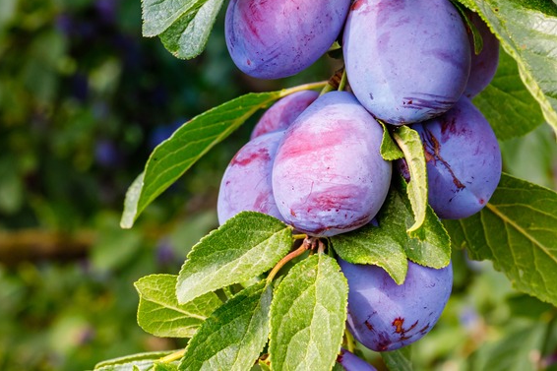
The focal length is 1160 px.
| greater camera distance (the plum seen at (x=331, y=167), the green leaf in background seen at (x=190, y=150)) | The green leaf in background |
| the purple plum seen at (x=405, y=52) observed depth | 349 mm |
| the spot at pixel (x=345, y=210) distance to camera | 345 mm |
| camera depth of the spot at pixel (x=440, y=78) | 347 mm |
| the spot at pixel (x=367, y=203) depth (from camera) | 347 mm |
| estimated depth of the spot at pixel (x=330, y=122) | 352 mm |
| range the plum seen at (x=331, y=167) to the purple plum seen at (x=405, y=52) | 42 mm |
